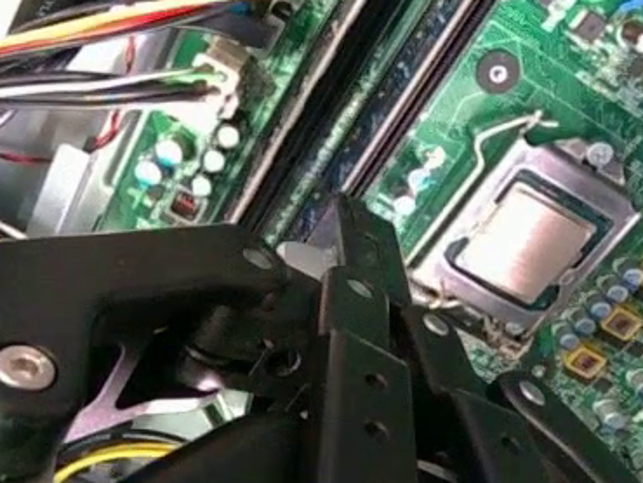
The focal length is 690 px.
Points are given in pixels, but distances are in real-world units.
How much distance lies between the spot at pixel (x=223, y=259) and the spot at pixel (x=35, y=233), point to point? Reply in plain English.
The straight-line distance between the spot at pixel (x=223, y=259) and the spot at pixel (x=35, y=233) is 14.1 cm.
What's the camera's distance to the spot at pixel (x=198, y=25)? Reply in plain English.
From the viewpoint of this photo, the spot at pixel (x=198, y=25) is 15.2 cm away.
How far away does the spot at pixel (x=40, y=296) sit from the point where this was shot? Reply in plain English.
In camera coordinates, the spot at pixel (x=40, y=296) has a depth of 8.4 cm.
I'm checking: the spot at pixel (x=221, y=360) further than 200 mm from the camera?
No.
